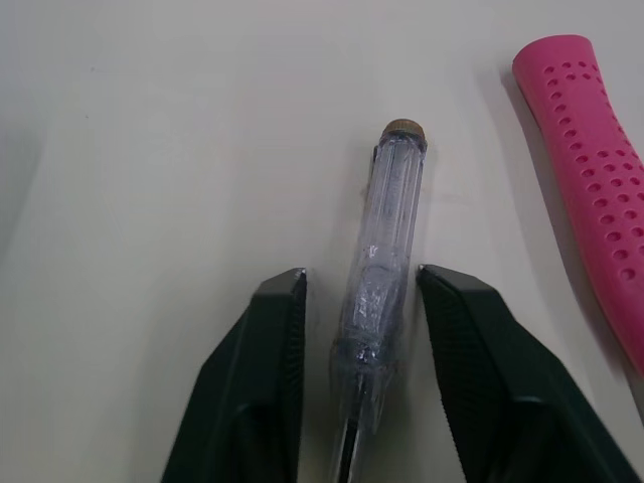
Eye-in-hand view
What's the depth of the spot at (x=319, y=423) in this frame? Reply in plain English.
Its depth is about 8.9 centimetres.
Can you tell how far the spot at (x=469, y=278) is from the camera? Reply in plain English.
Estimated at 8.5 centimetres.
What is the distance between the camera and the spot at (x=363, y=252)? Reply in plain English.
It's about 9.6 centimetres away.
Farther one, the spot at (x=499, y=370) or the spot at (x=413, y=249)? Reply in plain English.
That would be the spot at (x=413, y=249).
How far is the spot at (x=408, y=339) from me, looking through this camera? Reply in plain English.
Depth: 9.8 centimetres.
Checking: how far is the spot at (x=528, y=292) from my camera right now? Reply in plain English.
That's 10.1 centimetres.
